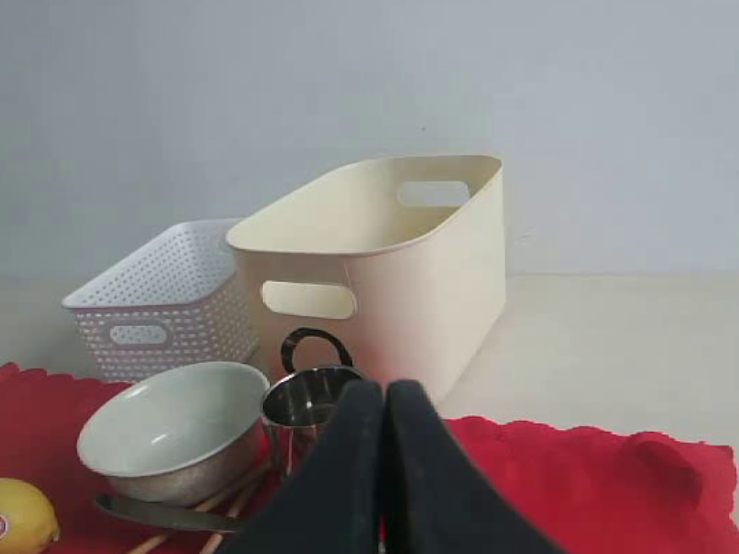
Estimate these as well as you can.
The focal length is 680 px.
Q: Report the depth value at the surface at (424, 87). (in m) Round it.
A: Maybe 0.61 meters.
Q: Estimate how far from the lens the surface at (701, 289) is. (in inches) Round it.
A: Around 23 inches.
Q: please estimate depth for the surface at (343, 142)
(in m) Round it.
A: The camera is 0.66 meters from the surface at (343, 142).
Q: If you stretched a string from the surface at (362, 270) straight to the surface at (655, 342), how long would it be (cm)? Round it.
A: Somewhere around 25 centimeters.
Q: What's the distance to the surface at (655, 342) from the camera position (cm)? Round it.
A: 52 centimeters or so.
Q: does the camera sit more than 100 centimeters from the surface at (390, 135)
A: no
